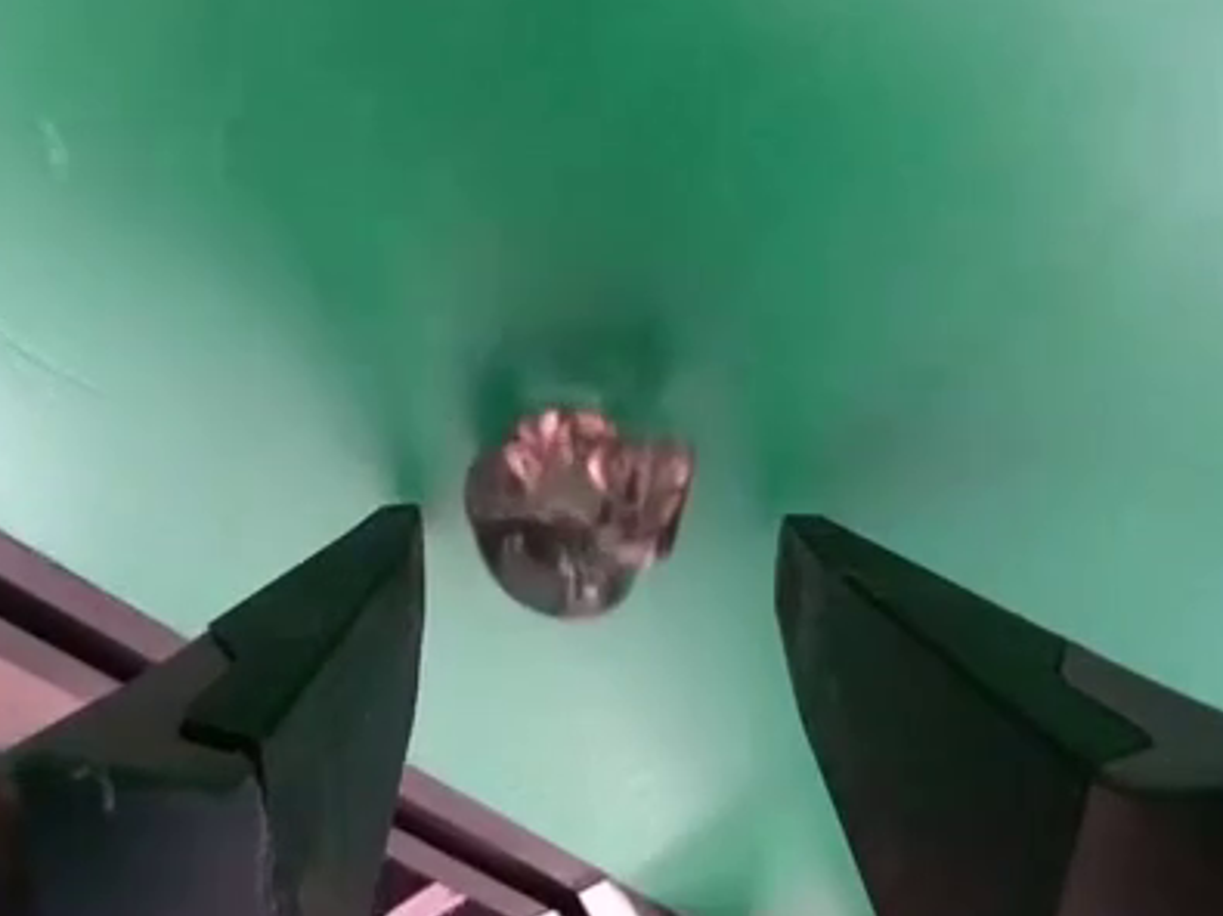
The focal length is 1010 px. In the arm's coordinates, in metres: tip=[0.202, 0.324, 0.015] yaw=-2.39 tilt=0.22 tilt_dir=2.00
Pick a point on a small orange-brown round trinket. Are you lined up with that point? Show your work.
Small orange-brown round trinket: pixel (577, 509)
Going straight down, the gripper lands at: (610, 492)
Gap right in the picture ≈ -0.003 m
Gap up in the picture ≈ 0.008 m
Picture right, in the arm's axes = (cos(yaw), sin(yaw)) = (cos(-2.39), sin(-2.39)) = (-0.731, -0.683)
Picture up, in the arm's axes = (-sin(yaw), cos(yaw)) = (0.683, -0.731)
Move = gap right × picture right + gap up × picture up = -0.003 × (-0.731, -0.683) + 0.008 × (0.683, -0.731) = (0.008, -0.004) m
Goal = tip + move = (0.202, 0.324) + (0.008, -0.004) = (0.210, 0.320) m
Distance to move = √(0.008² + (-0.004)²) = 0.009 m
Lined up (within 0.02 m)? 0.009 < 0.02, so yes
